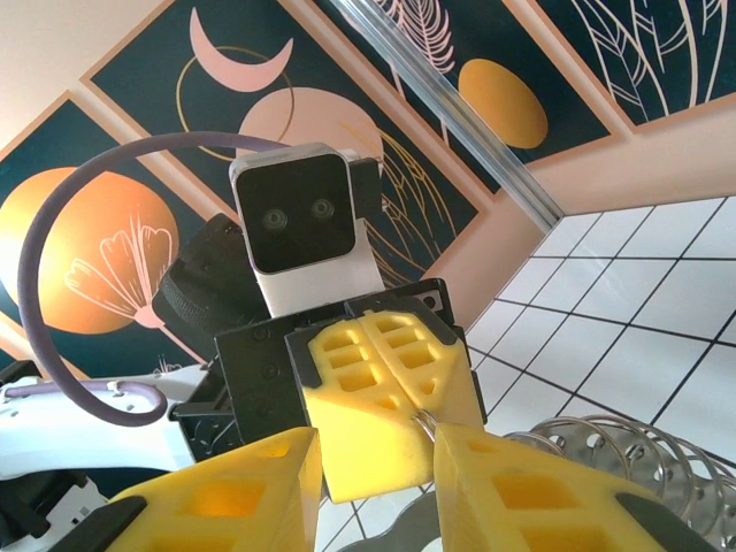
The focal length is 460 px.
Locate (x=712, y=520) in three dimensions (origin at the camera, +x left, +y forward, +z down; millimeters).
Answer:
(-231, 302, 160)

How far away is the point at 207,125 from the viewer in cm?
73.6

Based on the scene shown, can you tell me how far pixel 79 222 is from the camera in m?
0.70

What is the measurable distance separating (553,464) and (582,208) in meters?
0.83

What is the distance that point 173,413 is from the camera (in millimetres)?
286

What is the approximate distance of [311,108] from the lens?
2.538ft

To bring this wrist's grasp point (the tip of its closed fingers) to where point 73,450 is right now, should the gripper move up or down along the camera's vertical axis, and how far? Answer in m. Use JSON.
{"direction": "down", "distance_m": 0.083}

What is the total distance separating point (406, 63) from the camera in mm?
786

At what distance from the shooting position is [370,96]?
0.80 m

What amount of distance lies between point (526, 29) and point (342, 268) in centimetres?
55.3

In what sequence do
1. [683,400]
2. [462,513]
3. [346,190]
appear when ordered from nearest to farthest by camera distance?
1. [462,513]
2. [346,190]
3. [683,400]

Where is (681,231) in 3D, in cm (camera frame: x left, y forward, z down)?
(-38.2, 54.8, -6.0)

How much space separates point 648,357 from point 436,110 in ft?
1.81

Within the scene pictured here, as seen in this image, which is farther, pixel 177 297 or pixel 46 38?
pixel 46 38

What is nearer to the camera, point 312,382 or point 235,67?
point 312,382

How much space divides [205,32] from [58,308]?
1.624ft

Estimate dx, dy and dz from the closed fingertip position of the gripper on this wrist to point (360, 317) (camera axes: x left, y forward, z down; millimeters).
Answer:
(5, 71, -21)

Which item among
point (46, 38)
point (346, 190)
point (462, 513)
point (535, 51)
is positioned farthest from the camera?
point (46, 38)

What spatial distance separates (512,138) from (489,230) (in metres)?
0.17

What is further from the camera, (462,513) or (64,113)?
(64,113)

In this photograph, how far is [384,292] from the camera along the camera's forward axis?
0.604 feet

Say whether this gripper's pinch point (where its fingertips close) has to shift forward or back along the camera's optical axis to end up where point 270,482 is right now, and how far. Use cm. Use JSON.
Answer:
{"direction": "back", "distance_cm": 2.5}

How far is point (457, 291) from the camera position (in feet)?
2.79

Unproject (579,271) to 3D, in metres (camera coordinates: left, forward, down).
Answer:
(-0.307, 0.658, -0.013)

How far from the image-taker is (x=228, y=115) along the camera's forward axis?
743 mm

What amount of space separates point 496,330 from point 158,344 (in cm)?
54.6

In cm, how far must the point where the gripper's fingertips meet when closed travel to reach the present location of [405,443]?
2.0
